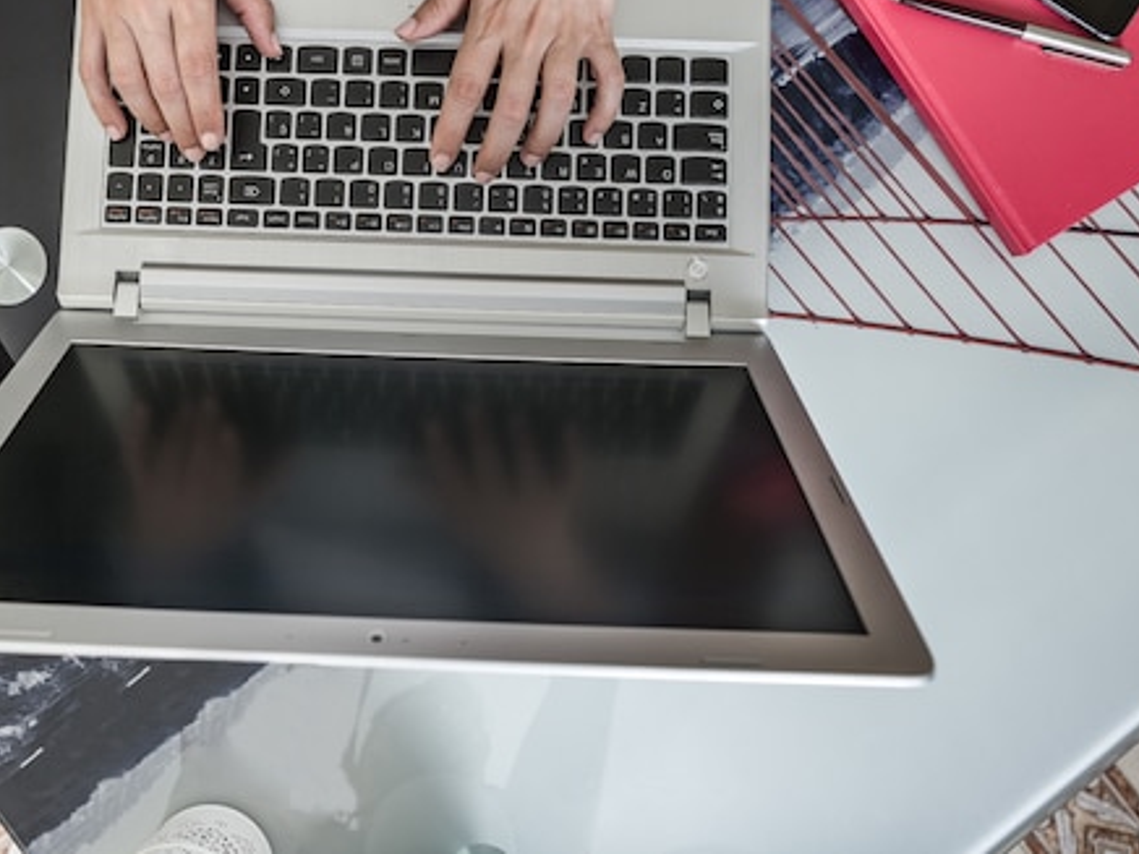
Depth to the silver laptop, please. Give it in centimetres.

78.6 cm

camera to the laptop keyboard distance pls
Give it in centimetres.

81.8 cm

Work out how far the silver pen is from the camera's viewpoint. Give it in centimetres.

84.1 cm

How far is the silver pen at (1022, 30) away from the silver laptop at (419, 343)? Give it in centimetres.

36.6 cm

The spot at pixel (97, 466) and the spot at pixel (1122, 648): which of them is farther from the lens?

the spot at pixel (1122, 648)

